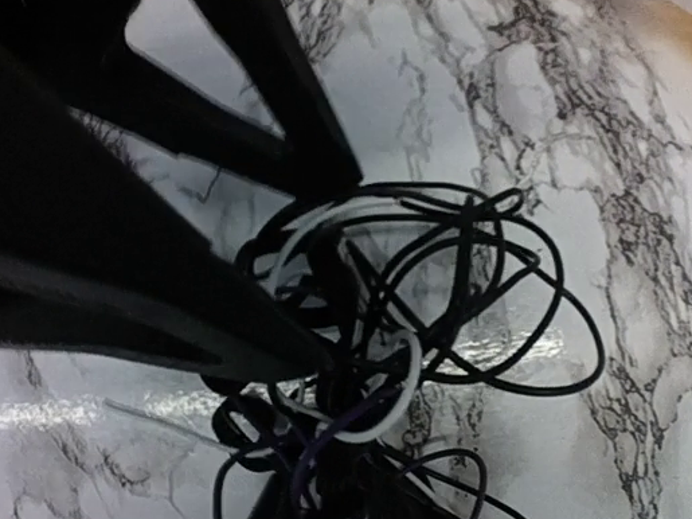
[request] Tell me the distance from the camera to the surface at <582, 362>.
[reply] 132 mm.
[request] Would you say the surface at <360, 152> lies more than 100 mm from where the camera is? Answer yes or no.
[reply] Yes.
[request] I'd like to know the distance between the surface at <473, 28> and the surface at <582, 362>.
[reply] 123 mm.
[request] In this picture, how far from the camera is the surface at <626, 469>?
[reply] 124 mm.
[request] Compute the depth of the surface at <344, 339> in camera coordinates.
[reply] 110 mm.
